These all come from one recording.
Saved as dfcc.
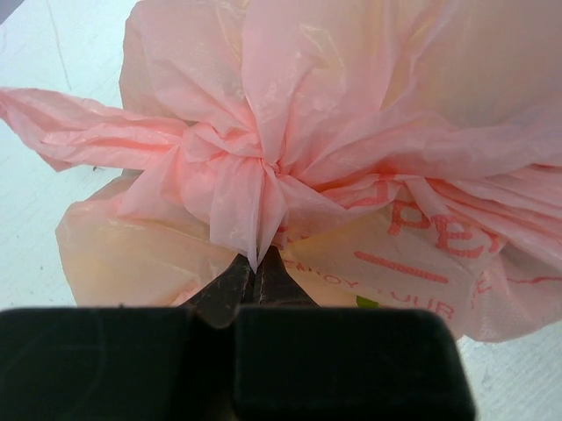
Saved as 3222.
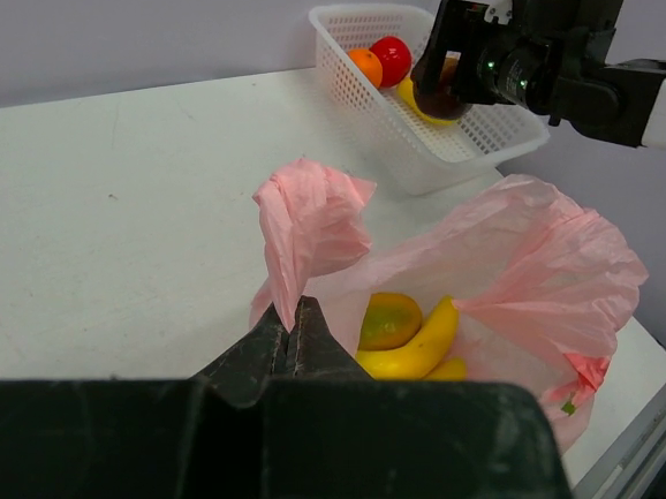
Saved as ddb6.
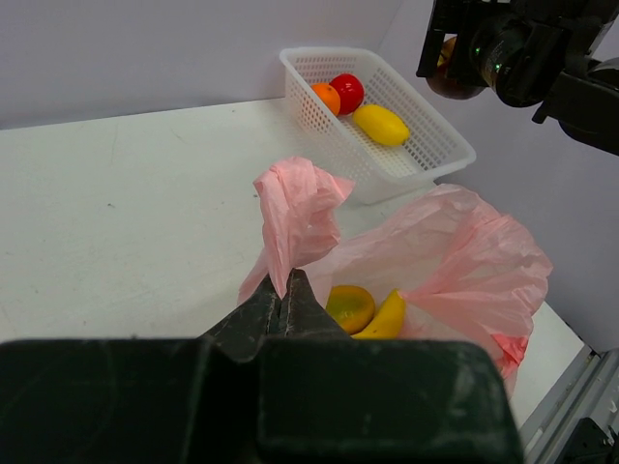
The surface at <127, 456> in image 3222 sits 3.1 cm from the camera.
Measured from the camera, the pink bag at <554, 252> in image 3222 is 34.4 cm away.
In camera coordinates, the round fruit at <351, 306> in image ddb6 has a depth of 46.1 cm.
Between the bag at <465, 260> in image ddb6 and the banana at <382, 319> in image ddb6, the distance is 12.0 cm.
